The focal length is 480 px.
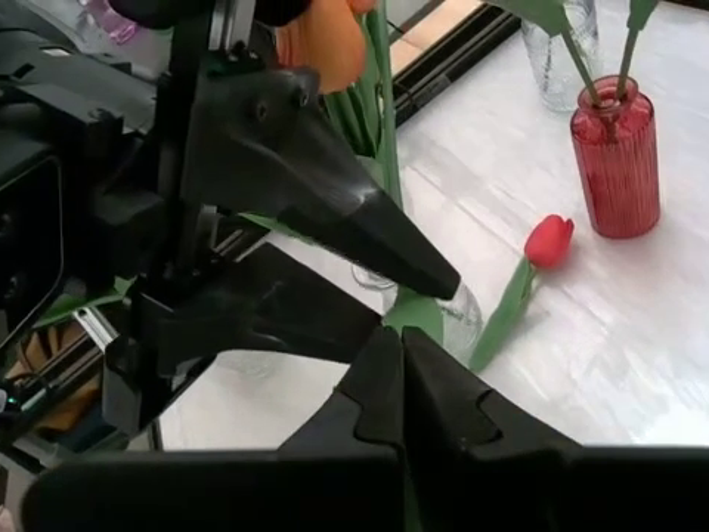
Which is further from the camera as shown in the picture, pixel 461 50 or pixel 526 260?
pixel 461 50

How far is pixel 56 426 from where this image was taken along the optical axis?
3.532ft

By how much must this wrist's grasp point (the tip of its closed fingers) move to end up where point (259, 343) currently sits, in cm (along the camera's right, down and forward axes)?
(-4.2, 0.6, 4.8)

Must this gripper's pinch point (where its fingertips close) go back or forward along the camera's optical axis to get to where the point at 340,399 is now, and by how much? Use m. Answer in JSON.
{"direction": "back", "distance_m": 0.039}

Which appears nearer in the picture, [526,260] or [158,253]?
[158,253]

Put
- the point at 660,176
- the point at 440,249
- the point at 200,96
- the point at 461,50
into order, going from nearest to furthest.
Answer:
the point at 200,96 < the point at 660,176 < the point at 440,249 < the point at 461,50

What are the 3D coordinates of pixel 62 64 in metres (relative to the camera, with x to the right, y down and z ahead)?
(-0.095, -0.065, 0.154)

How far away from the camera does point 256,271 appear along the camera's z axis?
0.174 m

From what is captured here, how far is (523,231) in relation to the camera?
45.0cm

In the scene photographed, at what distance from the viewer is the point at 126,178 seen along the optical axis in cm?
14.1

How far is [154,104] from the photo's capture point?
0.148 meters

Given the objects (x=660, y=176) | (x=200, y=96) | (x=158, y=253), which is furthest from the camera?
(x=660, y=176)

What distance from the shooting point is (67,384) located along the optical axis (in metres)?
0.658

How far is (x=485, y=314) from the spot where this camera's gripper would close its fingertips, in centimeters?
33.3

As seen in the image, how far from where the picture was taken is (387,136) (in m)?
0.248

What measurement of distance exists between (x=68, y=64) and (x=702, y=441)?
0.385m

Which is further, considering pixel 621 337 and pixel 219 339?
pixel 621 337

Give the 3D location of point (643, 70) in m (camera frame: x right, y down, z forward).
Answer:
(0.290, -0.197, 0.478)

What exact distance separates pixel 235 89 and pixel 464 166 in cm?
44.5

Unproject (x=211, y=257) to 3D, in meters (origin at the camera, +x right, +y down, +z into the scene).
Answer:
(-0.051, -0.003, 0.172)

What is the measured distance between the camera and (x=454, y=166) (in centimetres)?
54.5

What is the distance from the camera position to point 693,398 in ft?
1.021

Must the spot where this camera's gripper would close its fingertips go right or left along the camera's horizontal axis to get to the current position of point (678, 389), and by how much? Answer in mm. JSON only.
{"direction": "right", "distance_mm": 207}

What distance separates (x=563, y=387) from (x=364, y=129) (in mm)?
252

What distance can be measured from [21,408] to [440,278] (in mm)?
739

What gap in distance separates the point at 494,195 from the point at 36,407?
26.43 inches

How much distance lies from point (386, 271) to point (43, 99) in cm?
10.5
